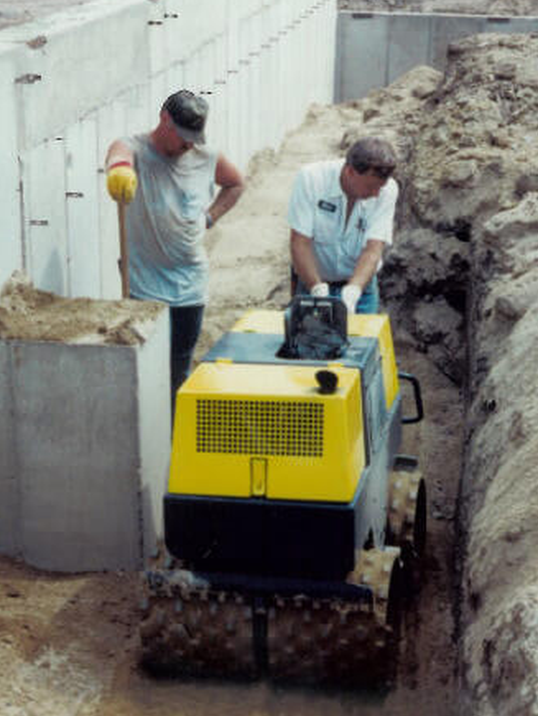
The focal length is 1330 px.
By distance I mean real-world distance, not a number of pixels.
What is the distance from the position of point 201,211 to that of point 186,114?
77cm

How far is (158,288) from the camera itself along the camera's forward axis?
25.6 ft

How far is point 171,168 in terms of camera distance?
24.7 feet

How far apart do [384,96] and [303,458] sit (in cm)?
1579

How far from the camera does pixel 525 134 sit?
11746 millimetres

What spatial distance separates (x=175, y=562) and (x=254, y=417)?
0.84 metres

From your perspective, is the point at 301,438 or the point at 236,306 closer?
the point at 301,438

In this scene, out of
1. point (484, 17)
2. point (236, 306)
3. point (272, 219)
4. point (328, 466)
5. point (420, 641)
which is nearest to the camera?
point (328, 466)

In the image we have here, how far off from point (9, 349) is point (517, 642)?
3.32 meters

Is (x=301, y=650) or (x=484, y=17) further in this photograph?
(x=484, y=17)

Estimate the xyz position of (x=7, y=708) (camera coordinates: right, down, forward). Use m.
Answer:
(-1.20, 1.60, 6.03)

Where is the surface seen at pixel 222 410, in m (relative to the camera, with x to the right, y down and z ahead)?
(-0.20, 0.23, 5.69)

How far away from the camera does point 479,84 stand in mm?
14152

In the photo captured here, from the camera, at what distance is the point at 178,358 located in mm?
8104

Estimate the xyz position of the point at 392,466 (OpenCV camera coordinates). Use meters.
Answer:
(0.67, 0.59, 7.20)

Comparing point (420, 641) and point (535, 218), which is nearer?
point (420, 641)

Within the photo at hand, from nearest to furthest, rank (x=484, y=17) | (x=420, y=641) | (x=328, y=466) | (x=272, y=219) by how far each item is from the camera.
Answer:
(x=328, y=466), (x=420, y=641), (x=272, y=219), (x=484, y=17)

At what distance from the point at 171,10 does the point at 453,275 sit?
3.52 meters

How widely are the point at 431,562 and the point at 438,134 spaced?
6072 mm

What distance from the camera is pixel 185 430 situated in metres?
5.74

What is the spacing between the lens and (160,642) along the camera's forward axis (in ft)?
19.9

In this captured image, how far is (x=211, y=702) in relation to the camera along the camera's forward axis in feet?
19.9

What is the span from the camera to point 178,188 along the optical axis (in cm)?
756
